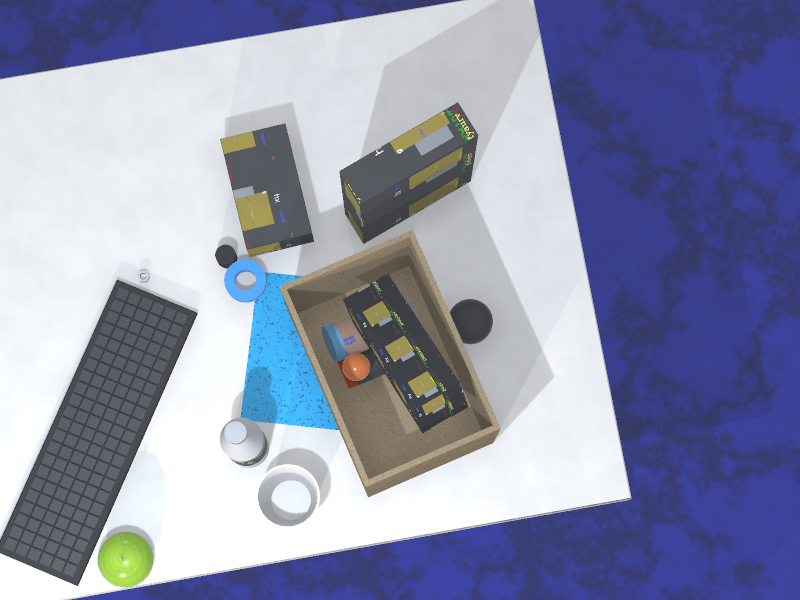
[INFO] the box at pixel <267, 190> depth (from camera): 2.78 meters
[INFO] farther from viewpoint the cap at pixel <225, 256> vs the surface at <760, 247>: the surface at <760, 247>
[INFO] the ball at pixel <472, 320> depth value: 2.75 meters
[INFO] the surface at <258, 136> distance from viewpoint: 2.80 meters
